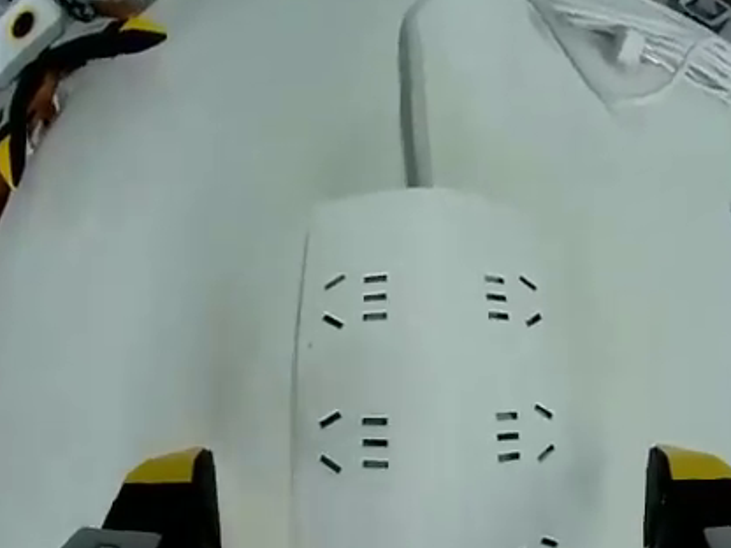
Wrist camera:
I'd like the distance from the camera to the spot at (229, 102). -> 20.1 centimetres
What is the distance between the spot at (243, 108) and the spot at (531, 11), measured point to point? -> 26.1 centimetres
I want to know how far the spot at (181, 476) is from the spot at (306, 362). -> 5.4 centimetres
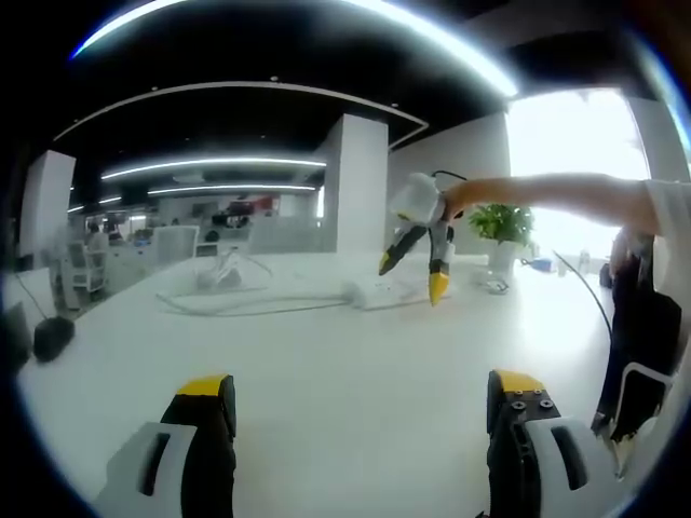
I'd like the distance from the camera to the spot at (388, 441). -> 10.4 centimetres
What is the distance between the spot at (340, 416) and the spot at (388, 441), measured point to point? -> 3.7 centimetres
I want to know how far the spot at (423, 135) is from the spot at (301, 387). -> 336.9 centimetres
